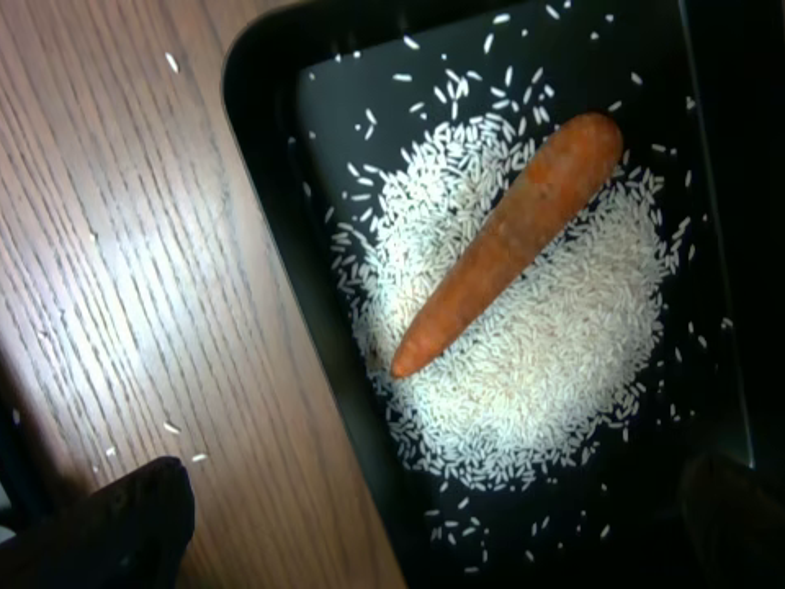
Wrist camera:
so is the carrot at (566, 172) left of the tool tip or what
no
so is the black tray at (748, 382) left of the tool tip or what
no
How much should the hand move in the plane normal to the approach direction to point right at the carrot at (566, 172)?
1.9 in right and 1.1 in up.
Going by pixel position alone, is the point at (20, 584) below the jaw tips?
Yes.
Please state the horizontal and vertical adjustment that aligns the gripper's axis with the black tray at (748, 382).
5.9 in right and 3.0 in down.
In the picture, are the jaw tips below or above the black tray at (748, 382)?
Below.
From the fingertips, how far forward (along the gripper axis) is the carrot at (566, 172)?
4.8 in forward.
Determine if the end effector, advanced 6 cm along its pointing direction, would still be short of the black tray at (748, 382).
yes
